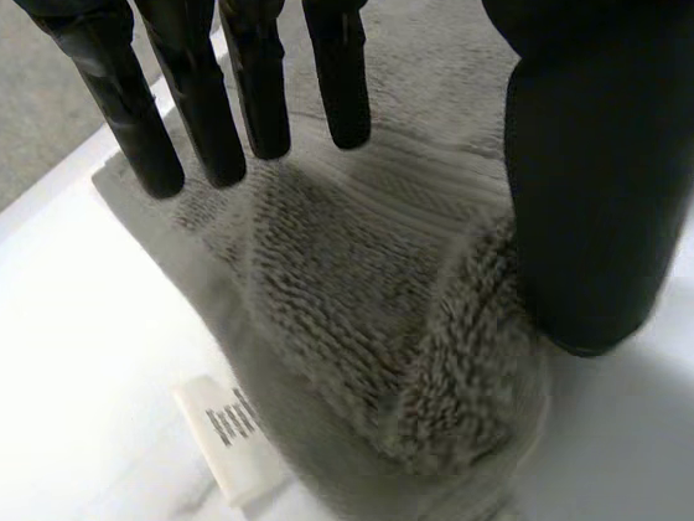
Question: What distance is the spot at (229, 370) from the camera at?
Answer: Roughly 14.3 cm

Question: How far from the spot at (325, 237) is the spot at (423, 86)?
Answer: Roughly 8.6 cm

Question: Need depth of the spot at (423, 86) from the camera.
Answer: Roughly 19.5 cm

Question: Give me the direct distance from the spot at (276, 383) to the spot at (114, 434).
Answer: Roughly 7.4 cm

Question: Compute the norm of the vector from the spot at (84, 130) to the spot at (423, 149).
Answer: Roughly 55.5 cm

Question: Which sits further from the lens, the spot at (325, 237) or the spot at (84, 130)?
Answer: The spot at (84, 130)

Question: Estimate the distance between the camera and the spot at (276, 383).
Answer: Roughly 12.5 cm

